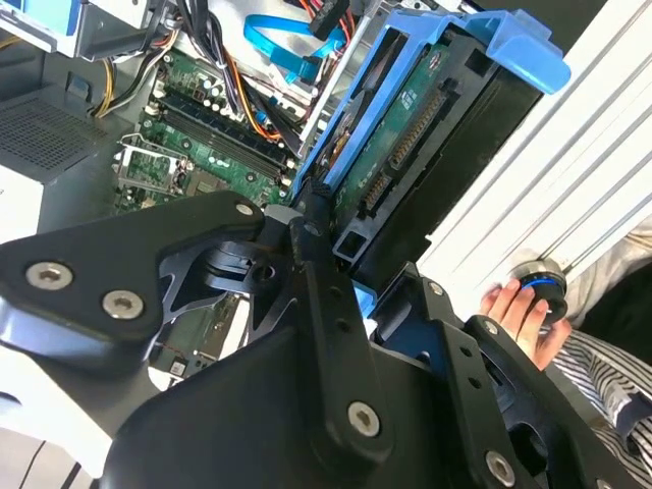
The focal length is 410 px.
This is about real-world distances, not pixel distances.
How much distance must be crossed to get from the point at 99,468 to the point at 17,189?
1.065 feet

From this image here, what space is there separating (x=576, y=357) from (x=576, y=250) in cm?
40.1

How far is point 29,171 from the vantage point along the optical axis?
30.6cm

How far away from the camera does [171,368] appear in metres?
0.397

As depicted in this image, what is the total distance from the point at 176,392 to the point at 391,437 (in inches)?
1.39

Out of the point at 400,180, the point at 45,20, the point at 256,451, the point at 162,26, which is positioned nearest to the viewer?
the point at 256,451

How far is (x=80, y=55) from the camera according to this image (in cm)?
25.5

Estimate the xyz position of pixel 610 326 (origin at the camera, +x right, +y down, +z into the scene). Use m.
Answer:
(0.519, 0.154, 0.723)

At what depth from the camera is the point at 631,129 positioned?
1.321 feet

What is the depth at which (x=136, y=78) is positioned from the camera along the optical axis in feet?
1.287

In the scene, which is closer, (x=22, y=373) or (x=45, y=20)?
(x=22, y=373)

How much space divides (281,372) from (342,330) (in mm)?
16

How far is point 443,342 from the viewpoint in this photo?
97mm

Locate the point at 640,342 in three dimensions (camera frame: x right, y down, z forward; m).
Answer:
(0.534, 0.171, 0.675)

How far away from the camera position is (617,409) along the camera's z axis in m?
0.648

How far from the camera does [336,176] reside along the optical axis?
159 mm

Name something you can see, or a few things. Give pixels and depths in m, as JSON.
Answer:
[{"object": "round button", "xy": [540, 288], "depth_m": 0.471}, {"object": "disk", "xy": [408, 133], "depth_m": 0.118}]

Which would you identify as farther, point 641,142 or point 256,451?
point 641,142
